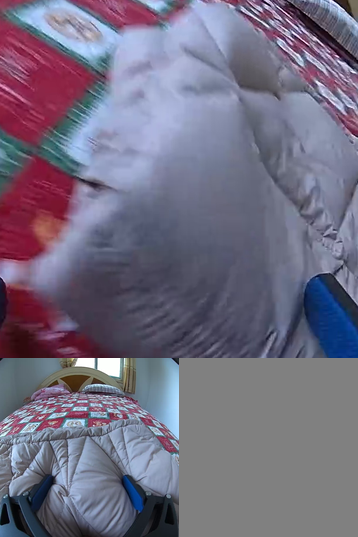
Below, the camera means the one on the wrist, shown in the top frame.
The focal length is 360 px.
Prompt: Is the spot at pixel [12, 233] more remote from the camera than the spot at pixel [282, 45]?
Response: no

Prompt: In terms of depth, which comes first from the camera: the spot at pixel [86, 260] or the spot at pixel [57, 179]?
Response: the spot at pixel [86, 260]

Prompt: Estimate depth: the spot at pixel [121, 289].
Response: 9.0 cm

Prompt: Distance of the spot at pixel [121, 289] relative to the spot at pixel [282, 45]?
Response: 70.8 cm

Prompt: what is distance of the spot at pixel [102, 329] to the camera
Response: 9.3 cm

